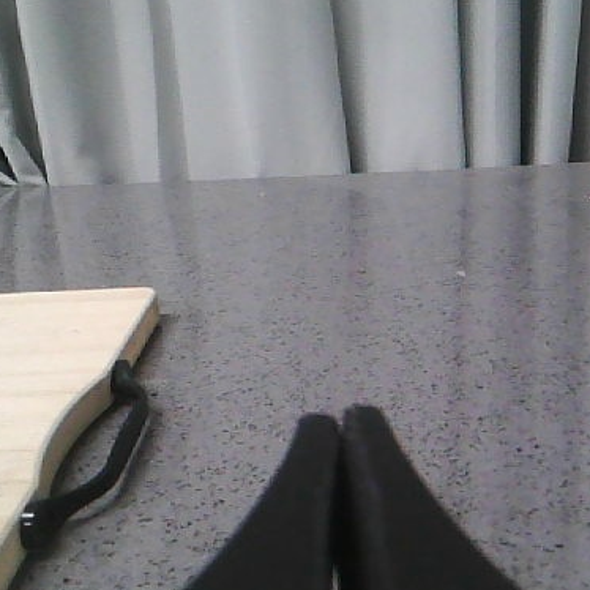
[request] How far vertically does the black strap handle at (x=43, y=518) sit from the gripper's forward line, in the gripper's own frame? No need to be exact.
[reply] down: 100 mm
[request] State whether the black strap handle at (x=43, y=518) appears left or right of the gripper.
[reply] left
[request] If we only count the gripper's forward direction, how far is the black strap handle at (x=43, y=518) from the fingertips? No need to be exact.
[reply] approximately 113 mm
